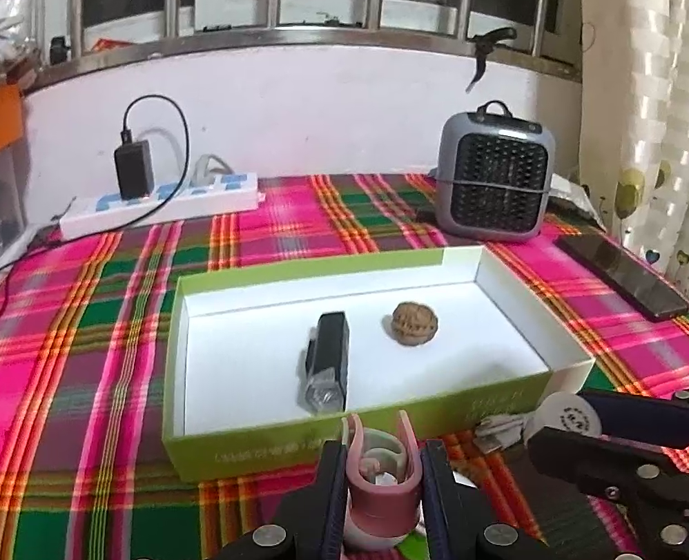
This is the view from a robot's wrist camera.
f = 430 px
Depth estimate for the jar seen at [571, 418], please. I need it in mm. 137 millimetres
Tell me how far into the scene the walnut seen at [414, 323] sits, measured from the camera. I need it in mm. 268 millimetres
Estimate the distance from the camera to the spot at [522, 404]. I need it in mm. 220 millimetres
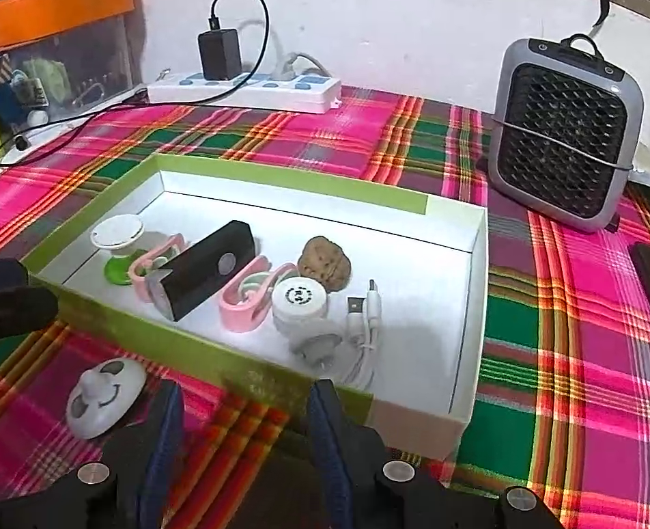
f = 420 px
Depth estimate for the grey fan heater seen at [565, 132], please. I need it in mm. 266 millimetres
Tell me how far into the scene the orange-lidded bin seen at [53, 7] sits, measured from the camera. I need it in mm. 389 millimetres
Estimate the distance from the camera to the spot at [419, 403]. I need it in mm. 182 millimetres
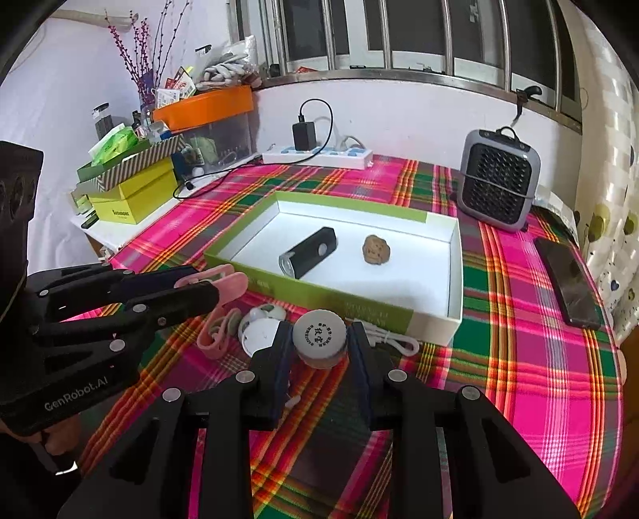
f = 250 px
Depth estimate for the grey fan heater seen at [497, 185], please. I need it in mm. 251 millimetres
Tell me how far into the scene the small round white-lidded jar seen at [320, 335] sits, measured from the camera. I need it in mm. 115 millimetres
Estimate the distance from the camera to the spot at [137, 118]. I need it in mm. 658 millimetres
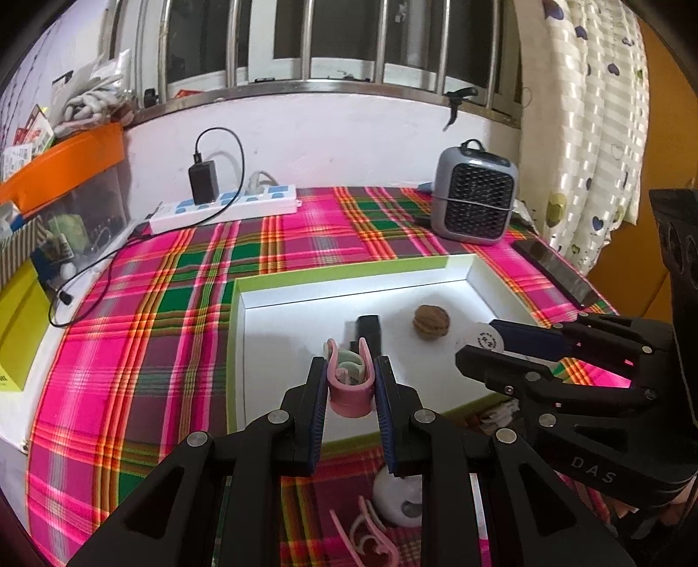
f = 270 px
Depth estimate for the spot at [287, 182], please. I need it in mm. 487 millimetres
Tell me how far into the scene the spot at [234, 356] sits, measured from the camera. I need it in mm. 167 millimetres
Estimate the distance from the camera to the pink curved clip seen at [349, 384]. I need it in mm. 116 millimetres
